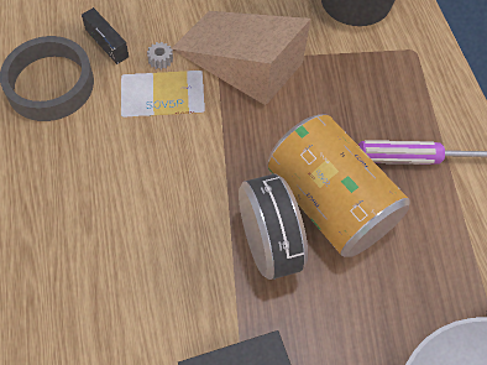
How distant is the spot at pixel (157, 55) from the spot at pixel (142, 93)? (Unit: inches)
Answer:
2.0 inches.
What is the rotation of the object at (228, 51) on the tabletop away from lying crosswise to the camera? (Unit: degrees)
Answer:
36°.
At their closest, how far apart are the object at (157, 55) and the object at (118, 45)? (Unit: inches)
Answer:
0.8 inches.
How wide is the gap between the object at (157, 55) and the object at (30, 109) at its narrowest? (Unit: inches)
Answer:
2.4 inches.
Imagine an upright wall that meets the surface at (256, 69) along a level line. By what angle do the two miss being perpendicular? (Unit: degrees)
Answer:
90°.
